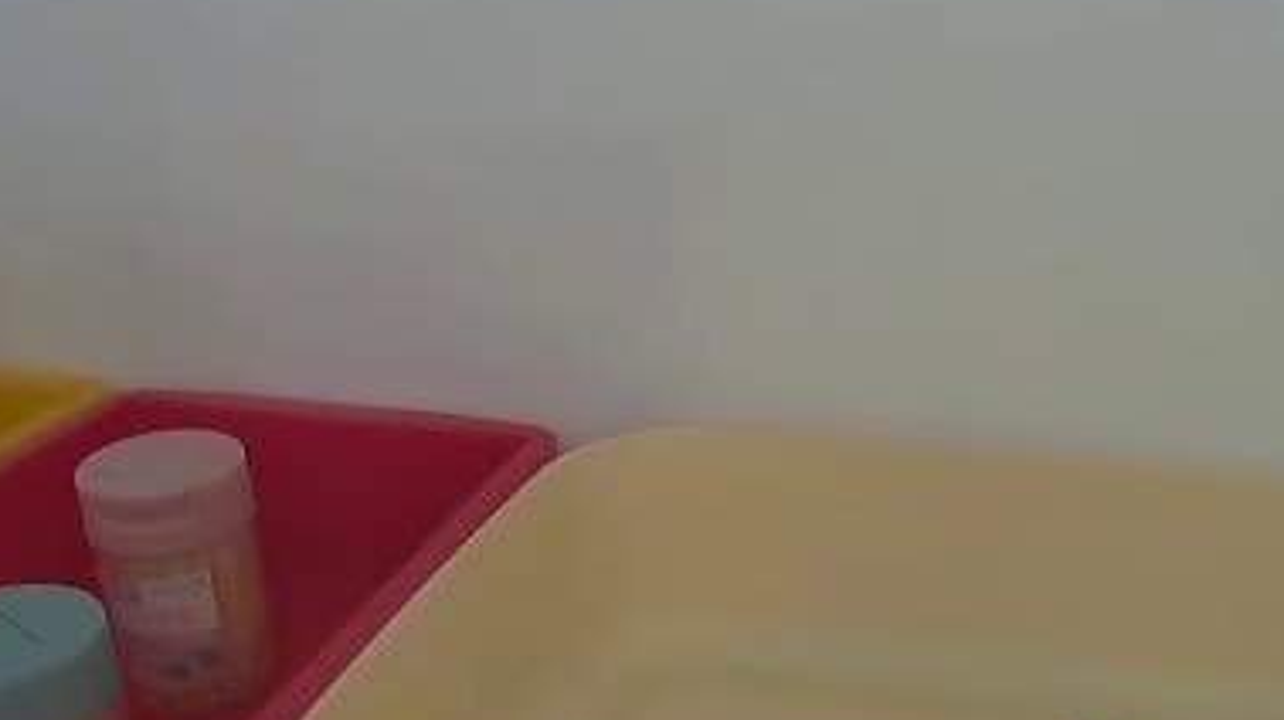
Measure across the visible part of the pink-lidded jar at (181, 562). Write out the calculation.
Actual size ≈ 8.9 cm
Edge pixels: (152, 432), (215, 707)
Apparent size = √((215 - 152)² + (707 - 432)²) = 282 px
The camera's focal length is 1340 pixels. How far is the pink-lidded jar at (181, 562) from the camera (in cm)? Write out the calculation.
Distance from the camera = focal length · actual size / apparent size = 1340 · 8.9 / 282 = 42.3 cm
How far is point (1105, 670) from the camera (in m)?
0.425
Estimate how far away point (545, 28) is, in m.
0.423
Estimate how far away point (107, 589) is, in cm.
40.9
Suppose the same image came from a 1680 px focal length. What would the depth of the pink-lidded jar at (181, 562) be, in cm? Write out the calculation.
Distance from the camera = focal length · actual size / apparent size = 1680 · 8.9 / 282 = 53.0 cm
